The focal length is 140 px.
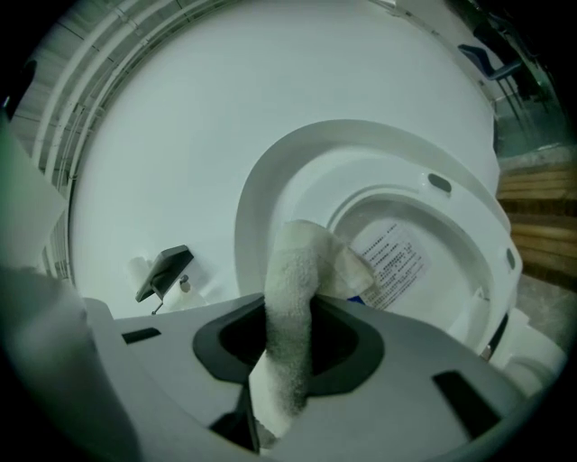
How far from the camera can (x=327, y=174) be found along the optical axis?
0.192 metres

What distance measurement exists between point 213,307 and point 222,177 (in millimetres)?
343

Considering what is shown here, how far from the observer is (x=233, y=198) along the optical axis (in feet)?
1.089

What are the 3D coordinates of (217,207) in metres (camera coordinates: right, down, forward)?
(-0.190, -0.055, 0.336)

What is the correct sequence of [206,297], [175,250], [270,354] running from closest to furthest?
[270,354] → [175,250] → [206,297]

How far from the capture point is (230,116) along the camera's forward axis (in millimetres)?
315

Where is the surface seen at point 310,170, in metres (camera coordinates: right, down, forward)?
(0.033, -0.089, 0.200)

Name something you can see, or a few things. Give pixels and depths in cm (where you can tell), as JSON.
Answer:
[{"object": "white terry cloth", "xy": [295, 270], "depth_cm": 9.0}, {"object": "toilet seat", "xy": [467, 216]}, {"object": "lid", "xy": [400, 263], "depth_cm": 16.3}]

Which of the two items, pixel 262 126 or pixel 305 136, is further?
pixel 262 126

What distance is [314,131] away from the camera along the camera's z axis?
0.571ft

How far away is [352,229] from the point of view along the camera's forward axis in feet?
0.589

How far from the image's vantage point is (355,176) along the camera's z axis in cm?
18.5

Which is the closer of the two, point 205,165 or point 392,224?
point 392,224

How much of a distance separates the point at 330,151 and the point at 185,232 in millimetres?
425

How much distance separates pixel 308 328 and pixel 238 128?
0.447m

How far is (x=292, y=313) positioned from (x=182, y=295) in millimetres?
352

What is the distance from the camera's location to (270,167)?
183 millimetres

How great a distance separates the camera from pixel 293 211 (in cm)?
19.2
